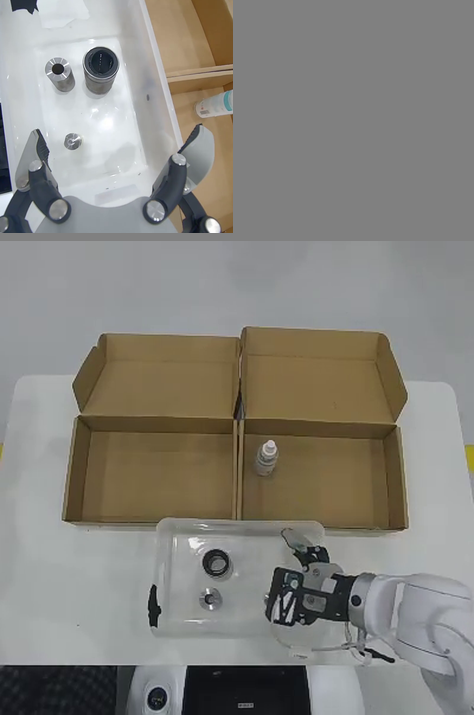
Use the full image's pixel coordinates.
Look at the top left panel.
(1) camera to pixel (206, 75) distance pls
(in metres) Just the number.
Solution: 0.214
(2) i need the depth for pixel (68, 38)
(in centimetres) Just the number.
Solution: 24.9
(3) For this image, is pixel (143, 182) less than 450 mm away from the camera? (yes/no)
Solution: Yes.
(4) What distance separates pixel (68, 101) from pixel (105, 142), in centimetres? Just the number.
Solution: 10.3
